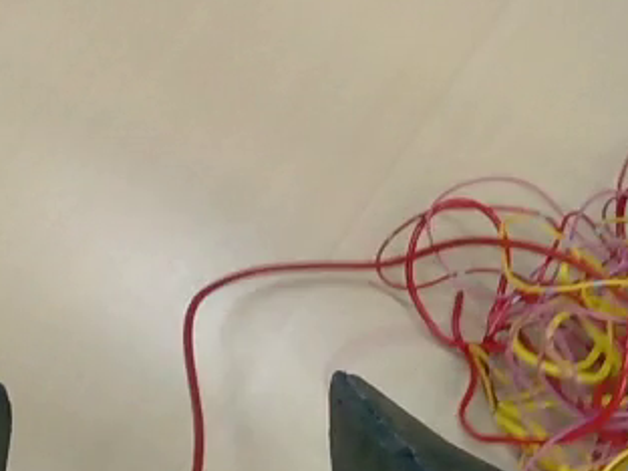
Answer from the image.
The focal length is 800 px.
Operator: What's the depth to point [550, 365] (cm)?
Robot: 29.3 cm
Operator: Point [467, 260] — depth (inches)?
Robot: 12.9 in
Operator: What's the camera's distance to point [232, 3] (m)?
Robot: 0.376 m
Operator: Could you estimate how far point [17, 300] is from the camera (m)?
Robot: 0.336 m
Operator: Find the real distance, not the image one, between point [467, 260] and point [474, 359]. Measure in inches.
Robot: 1.6 in
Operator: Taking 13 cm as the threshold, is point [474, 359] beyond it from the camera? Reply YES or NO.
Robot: YES
